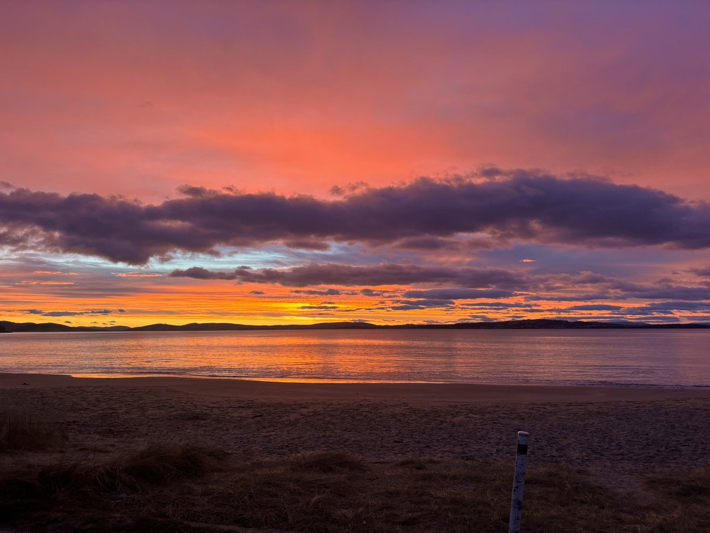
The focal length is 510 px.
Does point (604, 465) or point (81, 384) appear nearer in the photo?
point (604, 465)

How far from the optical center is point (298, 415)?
53.0 feet

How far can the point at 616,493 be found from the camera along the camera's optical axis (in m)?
7.75

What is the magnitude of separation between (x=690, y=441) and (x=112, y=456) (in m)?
12.8

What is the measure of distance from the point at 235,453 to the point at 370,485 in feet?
13.0

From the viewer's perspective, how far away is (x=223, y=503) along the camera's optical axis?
685cm

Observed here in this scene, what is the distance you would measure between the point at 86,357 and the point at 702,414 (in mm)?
59711

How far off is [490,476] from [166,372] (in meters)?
35.0

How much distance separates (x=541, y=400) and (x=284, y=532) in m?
17.4

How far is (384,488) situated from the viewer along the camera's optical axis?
25.4 ft

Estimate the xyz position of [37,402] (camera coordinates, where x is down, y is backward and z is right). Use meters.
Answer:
(5.07, -18.92, -11.85)

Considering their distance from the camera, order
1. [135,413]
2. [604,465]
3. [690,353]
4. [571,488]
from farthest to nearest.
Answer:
1. [690,353]
2. [135,413]
3. [604,465]
4. [571,488]

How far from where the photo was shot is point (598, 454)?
10797 millimetres

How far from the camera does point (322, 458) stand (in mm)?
8945

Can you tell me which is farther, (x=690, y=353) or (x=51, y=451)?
(x=690, y=353)

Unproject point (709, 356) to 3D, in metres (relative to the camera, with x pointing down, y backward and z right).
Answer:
(9.91, -55.72, 38.91)

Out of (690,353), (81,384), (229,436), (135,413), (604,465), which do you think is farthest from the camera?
(690,353)

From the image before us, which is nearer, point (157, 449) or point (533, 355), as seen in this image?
point (157, 449)

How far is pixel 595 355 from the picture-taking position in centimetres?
5919

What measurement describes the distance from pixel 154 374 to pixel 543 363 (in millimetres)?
34490

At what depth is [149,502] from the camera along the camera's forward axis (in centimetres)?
685

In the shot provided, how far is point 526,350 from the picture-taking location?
70438 mm

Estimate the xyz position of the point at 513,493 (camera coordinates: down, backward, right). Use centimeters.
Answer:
(229, -512, 160)
